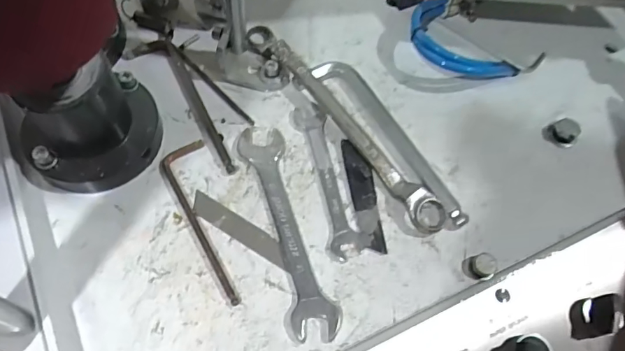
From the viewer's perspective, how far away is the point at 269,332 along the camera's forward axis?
13.85 inches

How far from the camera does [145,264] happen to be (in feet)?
1.211

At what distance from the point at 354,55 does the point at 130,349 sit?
12.29 inches

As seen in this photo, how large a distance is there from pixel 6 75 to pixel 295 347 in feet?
0.805

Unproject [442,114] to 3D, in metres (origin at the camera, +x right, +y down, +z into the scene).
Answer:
(0.117, -0.055, 0.442)

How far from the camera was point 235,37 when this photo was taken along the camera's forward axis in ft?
1.387

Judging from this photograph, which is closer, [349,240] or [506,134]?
[349,240]

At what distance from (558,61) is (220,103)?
1.053 ft

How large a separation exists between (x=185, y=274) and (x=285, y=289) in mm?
75

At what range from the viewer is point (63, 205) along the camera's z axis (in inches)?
15.29

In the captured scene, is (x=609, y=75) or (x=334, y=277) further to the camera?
(x=609, y=75)

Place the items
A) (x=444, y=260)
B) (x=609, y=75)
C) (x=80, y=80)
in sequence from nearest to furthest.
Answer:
(x=80, y=80) → (x=444, y=260) → (x=609, y=75)

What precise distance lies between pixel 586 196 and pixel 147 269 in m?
0.355

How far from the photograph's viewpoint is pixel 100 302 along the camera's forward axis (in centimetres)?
35.5

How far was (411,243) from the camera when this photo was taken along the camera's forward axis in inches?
15.24

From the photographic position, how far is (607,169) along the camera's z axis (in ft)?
1.387

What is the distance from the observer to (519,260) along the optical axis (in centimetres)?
38.5

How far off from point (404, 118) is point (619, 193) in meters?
0.187

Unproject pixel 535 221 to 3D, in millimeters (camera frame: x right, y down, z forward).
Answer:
(180, 37, 399)

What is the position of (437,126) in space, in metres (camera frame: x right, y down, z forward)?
(0.110, -0.043, 0.435)

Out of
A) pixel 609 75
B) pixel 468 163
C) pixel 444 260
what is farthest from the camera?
pixel 609 75

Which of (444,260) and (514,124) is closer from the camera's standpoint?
(444,260)

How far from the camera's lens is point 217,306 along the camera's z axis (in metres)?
0.358
